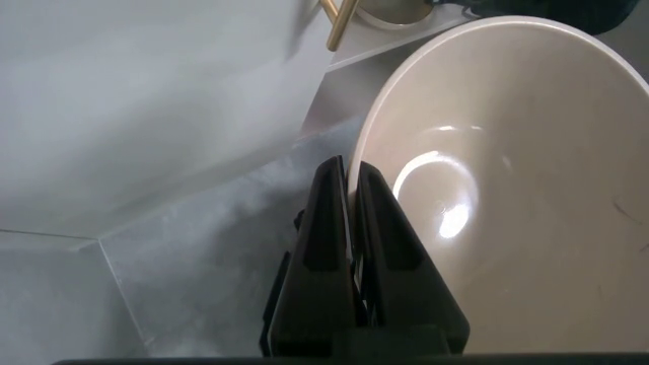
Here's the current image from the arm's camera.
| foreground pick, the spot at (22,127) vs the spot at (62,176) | the spot at (22,127) |
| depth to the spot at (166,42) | 22 centimeters |
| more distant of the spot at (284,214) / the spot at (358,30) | the spot at (284,214) |
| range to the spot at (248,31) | 26 centimeters |
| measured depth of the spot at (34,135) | 24 centimeters |
